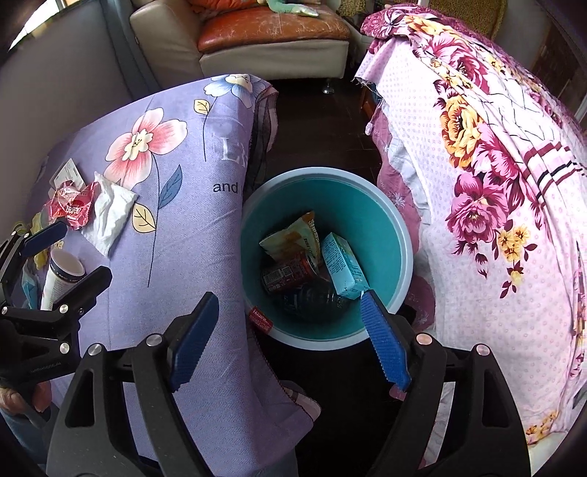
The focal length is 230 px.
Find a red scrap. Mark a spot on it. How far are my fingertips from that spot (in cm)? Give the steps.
Where the fingertips would meet: pixel (292, 298), depth ~ 12.9 cm
Red scrap: pixel (261, 317), depth ~ 24.3 cm
Forward = object depth - fingertip depth = 24.3 - 12.9 = 11.4 cm
Right of the fingertips ~ -3.5 cm
Down from the fingertips ~ 5.6 cm
Straight-line distance = sqrt(forward**2 + right**2 + down**2) = sqrt(11.4**2 + (-3.5)**2 + 5.6**2) = 13.2 cm
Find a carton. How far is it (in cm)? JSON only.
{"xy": [342, 266], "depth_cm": 36.7}
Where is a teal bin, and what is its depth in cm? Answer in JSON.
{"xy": [405, 235], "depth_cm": 26.9}
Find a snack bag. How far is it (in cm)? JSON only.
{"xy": [290, 239], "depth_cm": 38.9}
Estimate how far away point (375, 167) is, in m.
0.824
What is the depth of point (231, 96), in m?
0.294
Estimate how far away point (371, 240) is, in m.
0.350
